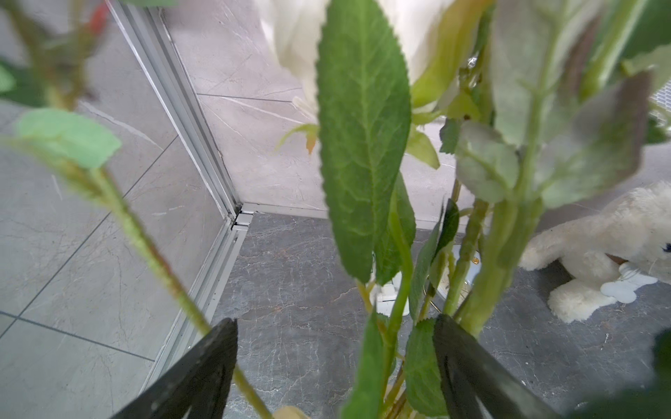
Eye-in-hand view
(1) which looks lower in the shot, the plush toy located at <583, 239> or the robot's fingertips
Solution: The robot's fingertips.
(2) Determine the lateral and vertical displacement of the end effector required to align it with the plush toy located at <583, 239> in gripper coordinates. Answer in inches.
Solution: Right by 14 inches and down by 4 inches.
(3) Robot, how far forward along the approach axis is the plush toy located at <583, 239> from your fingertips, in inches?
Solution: ~8 inches.
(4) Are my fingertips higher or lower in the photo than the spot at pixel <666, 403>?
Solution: Higher.
